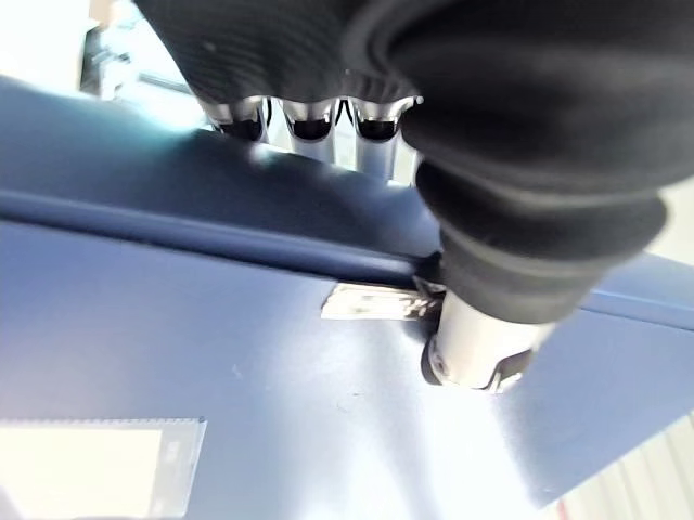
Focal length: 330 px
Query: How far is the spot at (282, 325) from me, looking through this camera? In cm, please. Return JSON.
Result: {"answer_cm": 10.1}
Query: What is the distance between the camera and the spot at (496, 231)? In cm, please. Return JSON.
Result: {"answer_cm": 6.2}
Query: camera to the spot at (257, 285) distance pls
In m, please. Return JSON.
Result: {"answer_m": 0.091}
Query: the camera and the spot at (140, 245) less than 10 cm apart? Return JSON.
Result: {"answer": true}
